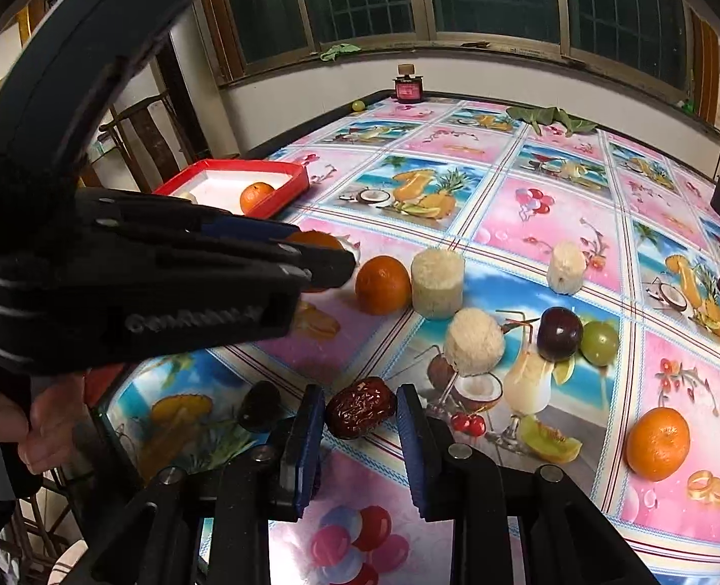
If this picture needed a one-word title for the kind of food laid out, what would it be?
Fruit
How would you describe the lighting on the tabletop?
Bright and fairly even
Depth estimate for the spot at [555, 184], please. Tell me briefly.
Around 273 mm.
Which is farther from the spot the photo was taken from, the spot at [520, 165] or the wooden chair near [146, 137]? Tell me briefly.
The wooden chair near [146, 137] is deeper.
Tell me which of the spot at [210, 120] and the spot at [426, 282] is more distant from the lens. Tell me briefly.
the spot at [210, 120]
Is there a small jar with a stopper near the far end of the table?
Yes, a small dark jar with a stopper stands near the far end.
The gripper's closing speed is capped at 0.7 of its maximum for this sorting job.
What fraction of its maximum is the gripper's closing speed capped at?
The closing speed is capped at 0.7 of its maximum.
